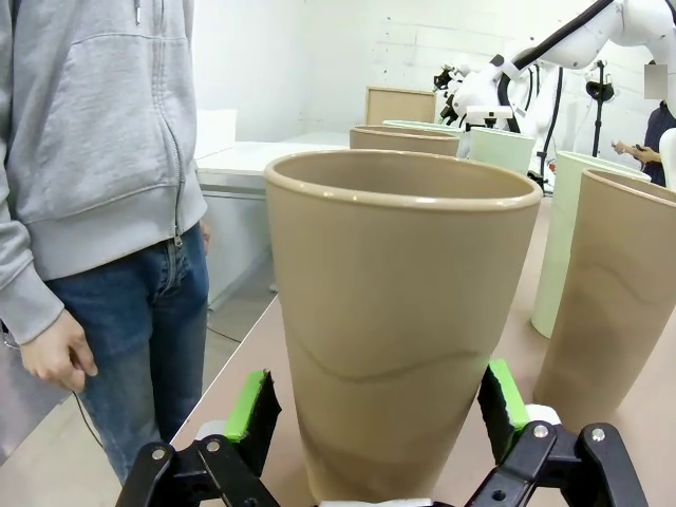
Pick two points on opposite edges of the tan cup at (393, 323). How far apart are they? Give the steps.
Physical span ≈ 6.0 cm
Opposite edges: (286, 332), (507, 314)
Span in the image = √((507 - 286)² + (332 - 314)²) = 222 px
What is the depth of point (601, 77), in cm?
153.9
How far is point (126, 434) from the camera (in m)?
0.537
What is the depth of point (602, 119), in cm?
278.8
